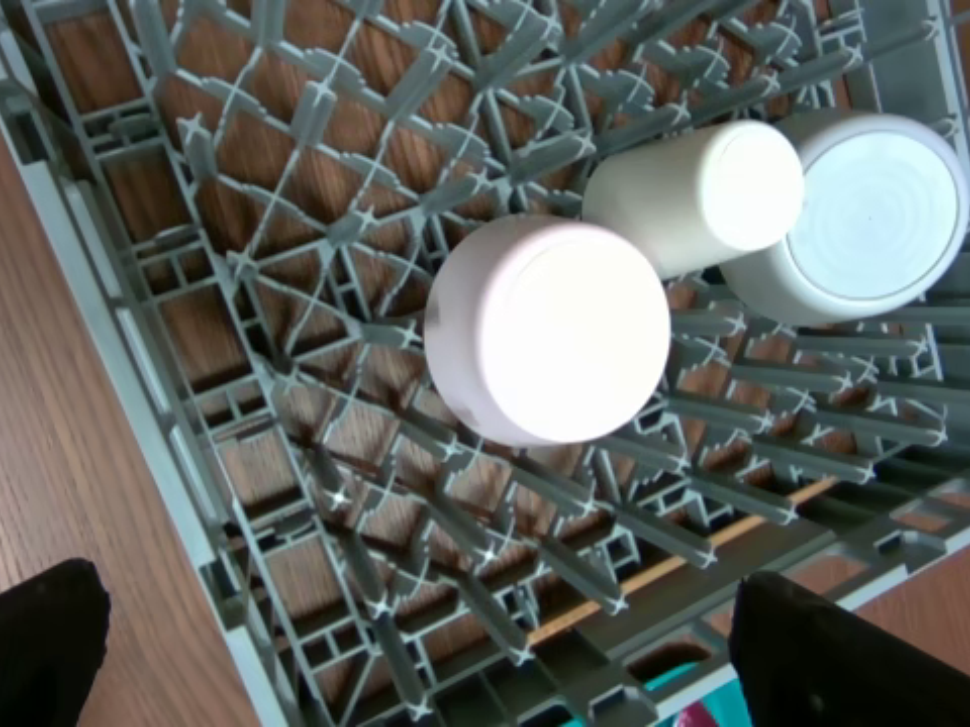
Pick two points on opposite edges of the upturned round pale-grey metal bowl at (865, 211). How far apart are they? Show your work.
Actual span ≈ 10.6 cm
Opposite edges: (814, 326), (897, 118)
Span in pixels = √((897 - 814)² + (326 - 118)²) = 224 px
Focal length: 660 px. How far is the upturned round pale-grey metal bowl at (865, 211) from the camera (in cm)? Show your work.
Depth = focal length · actual span / span in pixels = 660 · 10.6 / 224 = 31.2 cm
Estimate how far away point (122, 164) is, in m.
0.32
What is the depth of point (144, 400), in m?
0.23
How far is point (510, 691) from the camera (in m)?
0.36
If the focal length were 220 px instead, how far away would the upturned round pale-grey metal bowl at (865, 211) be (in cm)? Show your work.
Depth = focal length · actual span / span in pixels = 220 · 10.6 / 224 = 10.4 cm
